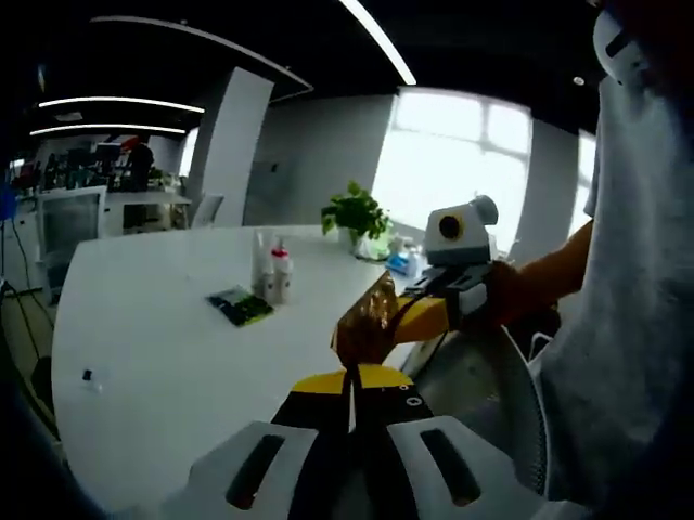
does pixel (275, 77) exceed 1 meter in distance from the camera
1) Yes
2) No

1) Yes

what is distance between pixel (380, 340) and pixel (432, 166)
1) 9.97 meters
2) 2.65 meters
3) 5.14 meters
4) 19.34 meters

2) 2.65 meters

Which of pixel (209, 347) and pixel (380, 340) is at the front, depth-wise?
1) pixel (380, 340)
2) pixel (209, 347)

1) pixel (380, 340)

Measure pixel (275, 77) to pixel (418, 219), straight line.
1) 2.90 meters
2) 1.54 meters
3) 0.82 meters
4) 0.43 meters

1) 2.90 meters

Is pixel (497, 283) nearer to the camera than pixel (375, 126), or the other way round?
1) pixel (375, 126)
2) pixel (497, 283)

2) pixel (497, 283)

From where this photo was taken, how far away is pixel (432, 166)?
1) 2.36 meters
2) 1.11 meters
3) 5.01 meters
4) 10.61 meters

1) 2.36 meters

